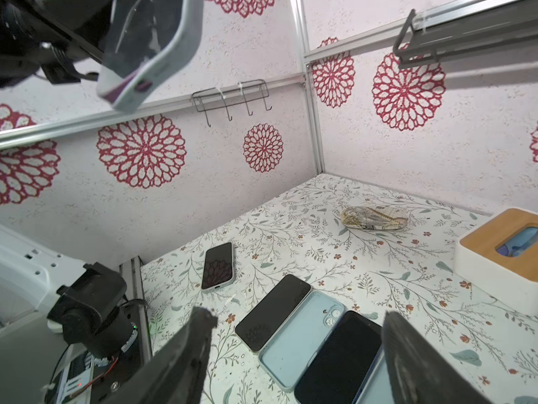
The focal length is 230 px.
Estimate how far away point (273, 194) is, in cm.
92.6
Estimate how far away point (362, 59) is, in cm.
69.0
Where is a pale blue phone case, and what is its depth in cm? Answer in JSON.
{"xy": [286, 356], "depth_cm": 34.6}
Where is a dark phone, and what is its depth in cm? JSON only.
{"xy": [268, 315], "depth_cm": 40.9}
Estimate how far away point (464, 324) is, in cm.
33.8
